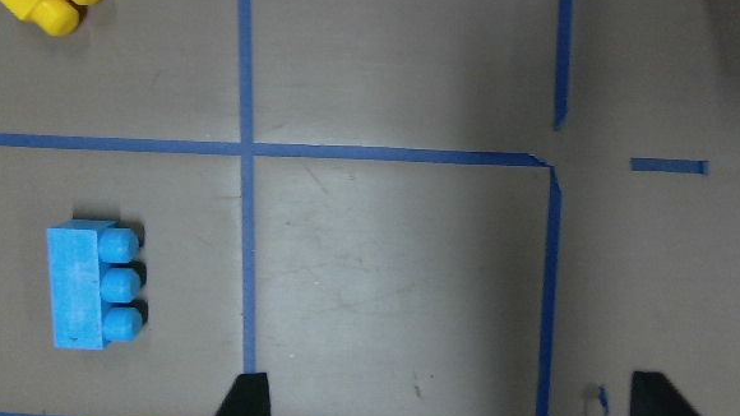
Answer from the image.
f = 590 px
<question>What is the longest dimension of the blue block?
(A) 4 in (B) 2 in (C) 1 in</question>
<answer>A</answer>
